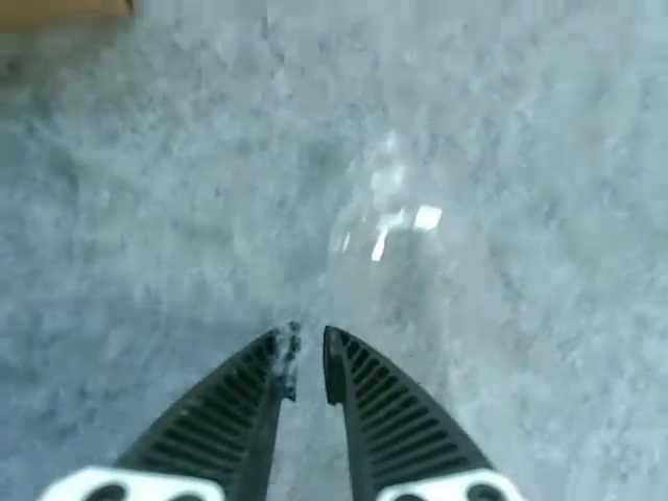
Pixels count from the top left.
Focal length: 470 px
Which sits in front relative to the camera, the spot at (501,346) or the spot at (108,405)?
spot at (108,405)

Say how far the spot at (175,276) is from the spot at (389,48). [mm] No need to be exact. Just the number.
107

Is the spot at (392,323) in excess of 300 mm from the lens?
Nope.

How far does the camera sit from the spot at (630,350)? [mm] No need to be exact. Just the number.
159

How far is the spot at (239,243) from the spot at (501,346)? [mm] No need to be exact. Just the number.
90

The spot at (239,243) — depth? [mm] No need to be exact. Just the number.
146

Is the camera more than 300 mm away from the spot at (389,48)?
Nope.

